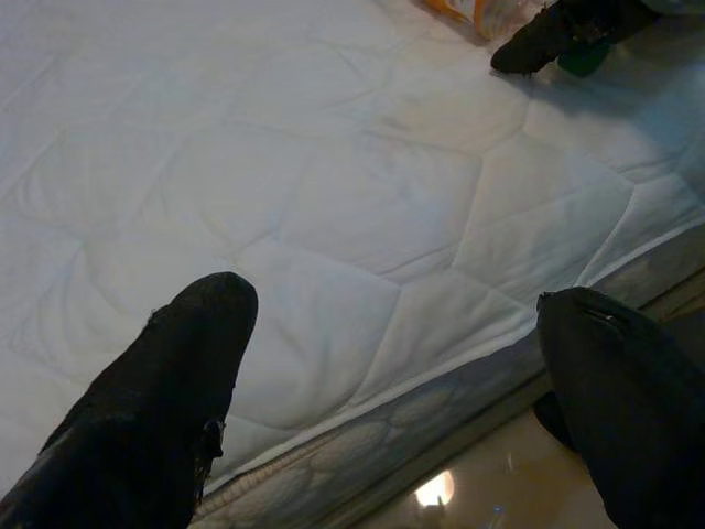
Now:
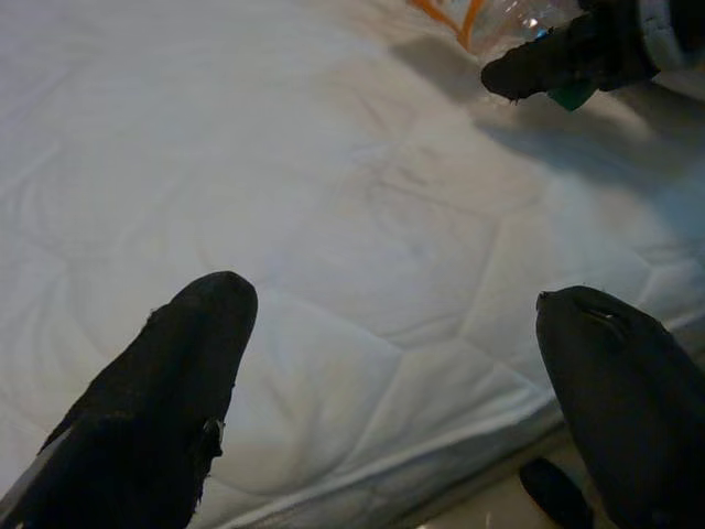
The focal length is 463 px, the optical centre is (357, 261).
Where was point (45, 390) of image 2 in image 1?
[78, 353]
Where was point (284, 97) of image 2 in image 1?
[266, 61]
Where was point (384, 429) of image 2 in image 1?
[391, 359]
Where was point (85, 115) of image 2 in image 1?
[78, 100]
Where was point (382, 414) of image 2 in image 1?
[387, 346]
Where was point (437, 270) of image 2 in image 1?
[426, 208]
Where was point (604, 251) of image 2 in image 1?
[585, 175]
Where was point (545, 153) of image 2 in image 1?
[523, 86]
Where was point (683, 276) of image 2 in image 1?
[665, 191]
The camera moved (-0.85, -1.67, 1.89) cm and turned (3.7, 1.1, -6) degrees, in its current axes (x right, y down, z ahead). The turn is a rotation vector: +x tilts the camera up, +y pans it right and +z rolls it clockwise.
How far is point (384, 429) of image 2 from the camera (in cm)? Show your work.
Same point in image 1: (391, 359)
Lens distortion: small
Corrected for the turn = (391, 359) rotated by (-3.7, -1.1, 6) degrees = (370, 393)
Disparity in y = 393 − 429 = -36 px
Pixels from centre = 393 − 261 = 132 px
Depth = (focal length × move down − pixels from centre × move ahead) / disparity = (463 × (-1.67) − 132 × 1.89) / (-36) = (-773.21 − 249.48) / (-36) = -1022.69 / (-36) = 28.4 cm
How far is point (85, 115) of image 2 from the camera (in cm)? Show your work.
Same point in image 1: (78, 100)
Lens distortion: small
Corrected for the turn = (78, 100) rotated by (-3.7, -1.1, 6) degrees = (89, 103)
Disparity in y = 103 − 115 = -12 px
Pixels from centre = 103 − 261 = -158 px
Depth = (focal length × move down − pixels from centre × move ahead) / disparity = (463 × (-1.67) − (-158) × 1.89) / (-12) = (-773.21 − (-298.62)) / (-12) = -474.59 / (-12) = 39.5 cm
